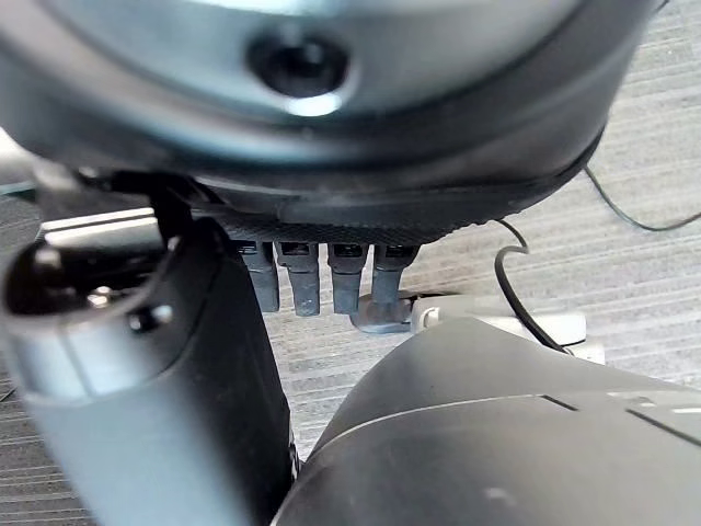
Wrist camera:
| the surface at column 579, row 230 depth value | 58.1 centimeters. |
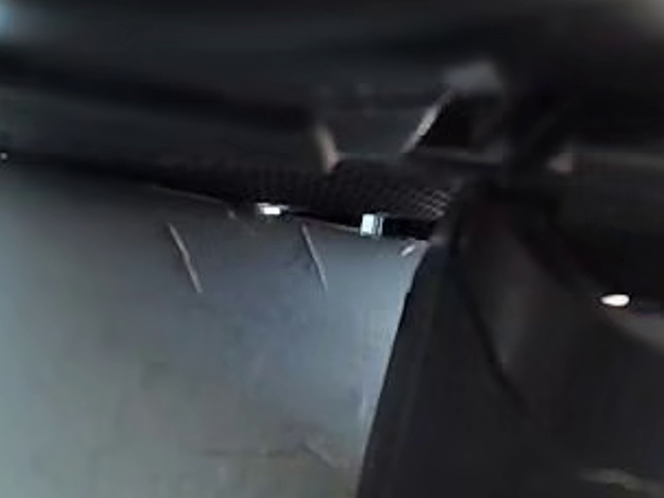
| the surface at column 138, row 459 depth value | 7.5 centimeters. |
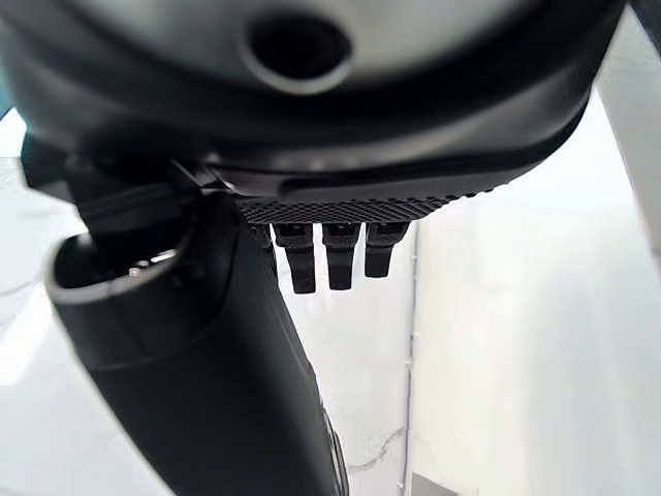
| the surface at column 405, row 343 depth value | 54.2 centimeters. |
